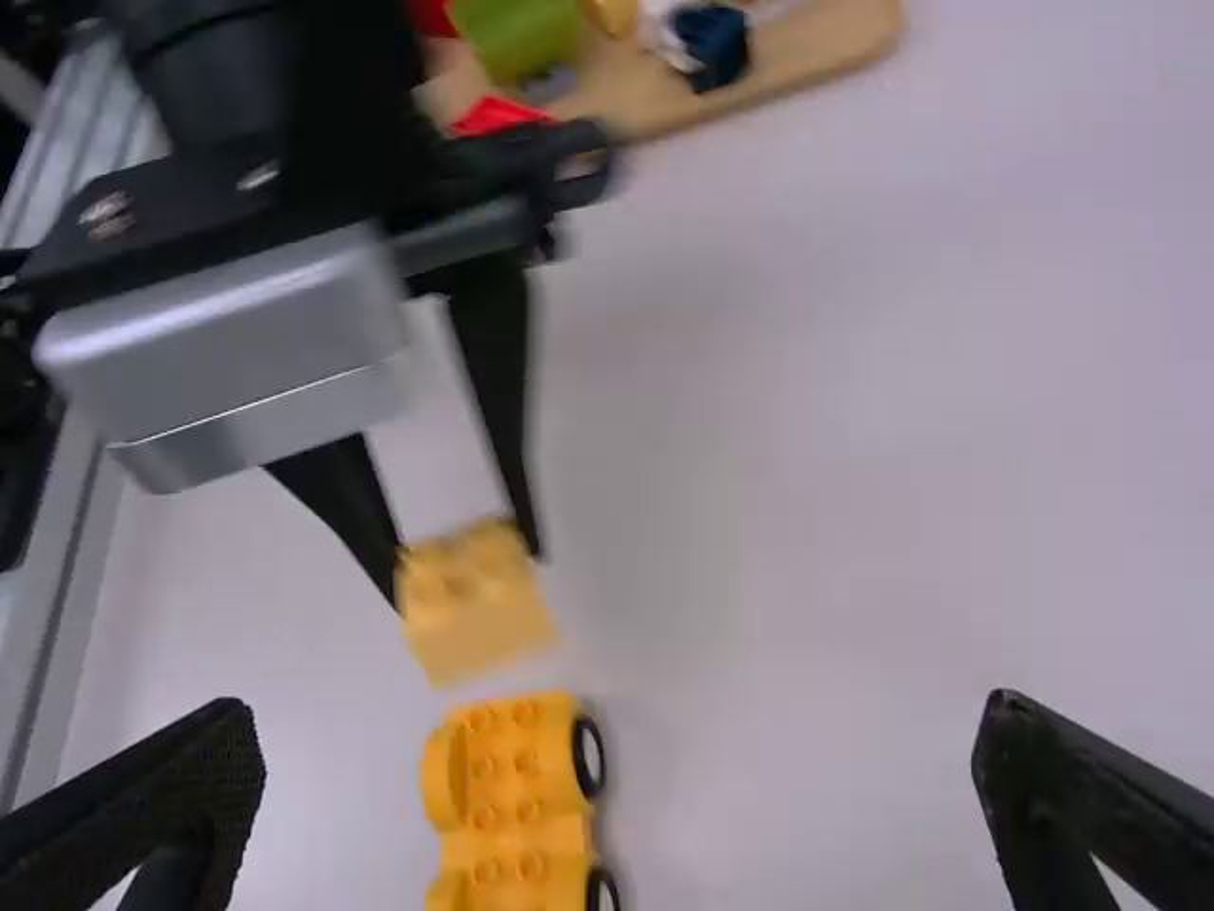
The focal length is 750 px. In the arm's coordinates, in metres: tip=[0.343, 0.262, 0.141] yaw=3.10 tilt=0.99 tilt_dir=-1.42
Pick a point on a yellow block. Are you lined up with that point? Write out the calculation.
Yellow block: at (475, 608)
Going straight down, the gripper lands at: (767, 824)
Gap right in the picture ≈ -0.050 m
Gap up in the picture ≈ 0.039 m
Picture right, in the arm's axes = (cos(yaw), sin(yaw)) = (cos(3.10), sin(3.10)) = (-0.999, 0.042)
Picture up, in the arm's axes = (-sin(yaw), cos(yaw)) = (-0.042, -0.999)
Move = gap right × picture right + gap up × picture up = -0.050 × (-0.999, 0.042) + 0.039 × (-0.042, -0.999) = (0.048, -0.041) m
Goal = tip + move = (0.343, 0.262) + (0.048, -0.041) = (0.391, 0.221) m
Length of the move = √(0.048² + (-0.041)²) = 0.063 m
Lined up (within 0.02 m)? 0.063 ≥ 0.02, so no
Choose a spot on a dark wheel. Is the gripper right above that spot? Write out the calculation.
Dark wheel: at (588, 741)
Going straight down, the gripper lands at: (767, 824)
Gap right in the picture ≈ -0.062 m
Gap up in the picture ≈ 0.029 m
Picture right, in the arm's axes = (cos(yaw), sin(yaw)) = (cos(3.10), sin(3.10)) = (-0.999, 0.042)
Picture up, in the arm's axes = (-sin(yaw), cos(yaw)) = (-0.042, -0.999)
Move = gap right × picture right + gap up × picture up = -0.062 × (-0.999, 0.042) + 0.029 × (-0.042, -0.999) = (0.061, -0.032) m
Goal = tip + move = (0.343, 0.262) + (0.061, -0.032) = (0.404, 0.230) m
Length of the move = √(0.061² + (-0.032)²) = 0.069 m
Lined up (within 0.02 m)? 0.069 ≥ 0.02, so no
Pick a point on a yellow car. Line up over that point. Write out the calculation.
Yellow car: at (513, 767)
Going straight down, the gripper lands at: (767, 824)
Gap right in the picture ≈ -0.081 m
Gap up in the picture ≈ 0.018 m
Picture right, in the arm's axes = (cos(yaw), sin(yaw)) = (cos(3.10), sin(3.10)) = (-0.999, 0.042)
Picture up, in the arm's axes = (-sin(yaw), cos(yaw)) = (-0.042, -0.999)
Move = gap right × picture right + gap up × picture up = -0.081 × (-0.999, 0.042) + 0.018 × (-0.042, -0.999) = (0.080, -0.021) m
Goal = tip + move = (0.343, 0.262) + (0.080, -0.021) = (0.423, 0.241) m
Length of the move = √(0.080² + (-0.021)²) = 0.083 m
Lined up already (within 0.02 m)? 0.083 ≥ 0.02, so no
